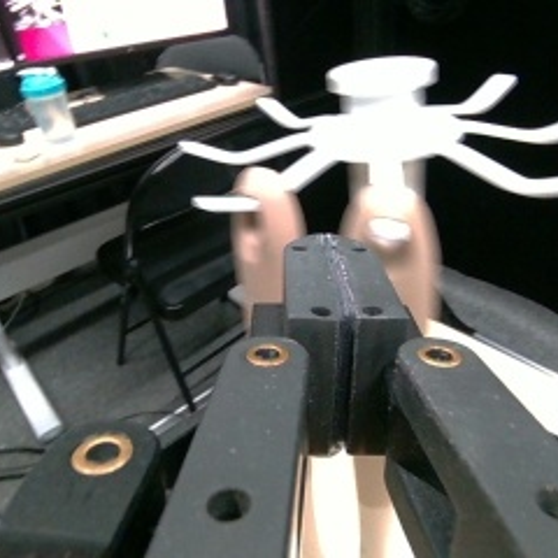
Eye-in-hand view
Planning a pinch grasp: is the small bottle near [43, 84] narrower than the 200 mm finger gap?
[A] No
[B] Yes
B
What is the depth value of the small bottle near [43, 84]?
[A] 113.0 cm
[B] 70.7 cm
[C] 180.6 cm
A
